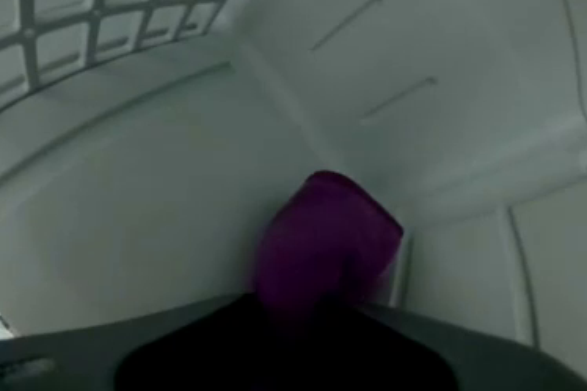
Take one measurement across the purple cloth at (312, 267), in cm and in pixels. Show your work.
True size ≈ 6.0 cm
Endpoints: (271, 313), (374, 199)
Size in pixels = sqrt((374 - 271)^2 + (313 - 199)^2) = 154 px
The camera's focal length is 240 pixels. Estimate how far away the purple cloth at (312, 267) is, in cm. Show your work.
Depth = focal length * true size / size in pixels = 240 * 6.0 / 154 = 9.4 cm
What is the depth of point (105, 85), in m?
0.098
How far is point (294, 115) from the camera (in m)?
0.181
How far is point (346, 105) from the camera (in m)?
0.165
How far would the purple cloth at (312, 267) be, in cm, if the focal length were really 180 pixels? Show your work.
Depth = focal length * true size / size in pixels = 180 * 6.0 / 154 = 7.0 cm
